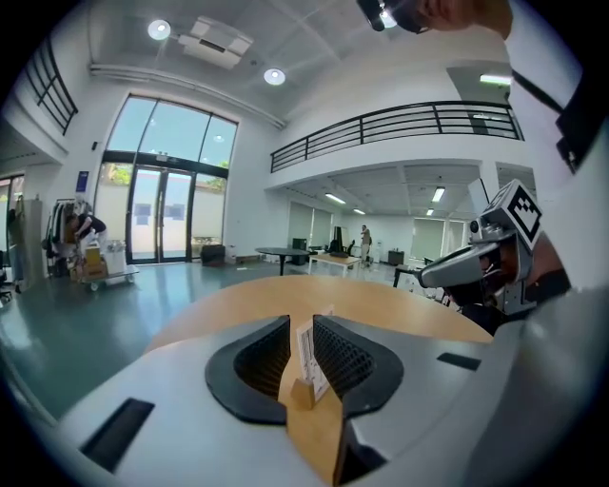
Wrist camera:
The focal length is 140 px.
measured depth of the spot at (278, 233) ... 188.2 in.
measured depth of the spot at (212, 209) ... 134.6 in.
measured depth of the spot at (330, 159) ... 101.4 in.
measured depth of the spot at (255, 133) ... 139.8 in.
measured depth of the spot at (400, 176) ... 93.1 in.
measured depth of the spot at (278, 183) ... 147.0 in.
